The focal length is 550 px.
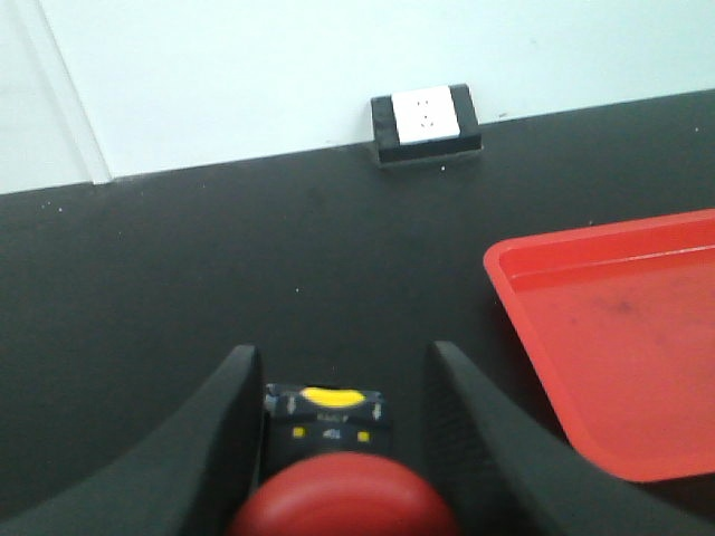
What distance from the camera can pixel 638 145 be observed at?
0.743 m

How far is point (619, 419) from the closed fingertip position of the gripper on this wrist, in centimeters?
35.7

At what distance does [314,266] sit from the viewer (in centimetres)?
61.6

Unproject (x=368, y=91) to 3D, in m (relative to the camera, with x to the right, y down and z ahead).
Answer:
(0.032, -0.233, 0.836)

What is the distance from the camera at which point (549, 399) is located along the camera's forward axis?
0.427 metres

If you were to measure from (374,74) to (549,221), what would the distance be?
354 millimetres

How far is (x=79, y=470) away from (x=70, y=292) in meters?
0.264

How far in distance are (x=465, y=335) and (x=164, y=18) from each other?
23.44 inches

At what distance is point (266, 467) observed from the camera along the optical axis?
108mm

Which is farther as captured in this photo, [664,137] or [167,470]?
[664,137]

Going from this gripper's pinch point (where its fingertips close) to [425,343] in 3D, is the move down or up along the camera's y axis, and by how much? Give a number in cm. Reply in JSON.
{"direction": "down", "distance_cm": 5.9}

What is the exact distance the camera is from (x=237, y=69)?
808 mm

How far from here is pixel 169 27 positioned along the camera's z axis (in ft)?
2.525

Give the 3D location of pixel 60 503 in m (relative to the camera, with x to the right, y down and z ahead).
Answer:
(-0.032, 0.029, 0.062)

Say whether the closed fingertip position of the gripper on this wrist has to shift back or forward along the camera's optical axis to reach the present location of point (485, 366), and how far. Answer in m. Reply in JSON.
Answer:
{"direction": "forward", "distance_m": 0.342}

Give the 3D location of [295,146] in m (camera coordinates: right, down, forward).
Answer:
(-0.082, -0.157, 0.881)

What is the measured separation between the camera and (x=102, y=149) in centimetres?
86.6

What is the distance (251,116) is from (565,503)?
83.6cm

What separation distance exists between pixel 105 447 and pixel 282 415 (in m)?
0.404

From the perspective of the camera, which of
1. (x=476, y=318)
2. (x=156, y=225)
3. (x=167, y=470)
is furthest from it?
(x=156, y=225)

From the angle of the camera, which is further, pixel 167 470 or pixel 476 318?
pixel 476 318

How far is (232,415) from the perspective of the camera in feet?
0.289

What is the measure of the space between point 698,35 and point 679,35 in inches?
1.17

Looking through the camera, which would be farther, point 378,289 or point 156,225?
point 156,225

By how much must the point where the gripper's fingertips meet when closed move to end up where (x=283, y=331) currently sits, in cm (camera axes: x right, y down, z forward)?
(-6.2, 5.5, 41.5)

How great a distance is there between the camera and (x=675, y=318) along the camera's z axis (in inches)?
18.69

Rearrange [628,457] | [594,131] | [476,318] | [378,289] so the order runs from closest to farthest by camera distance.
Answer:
1. [628,457]
2. [476,318]
3. [378,289]
4. [594,131]
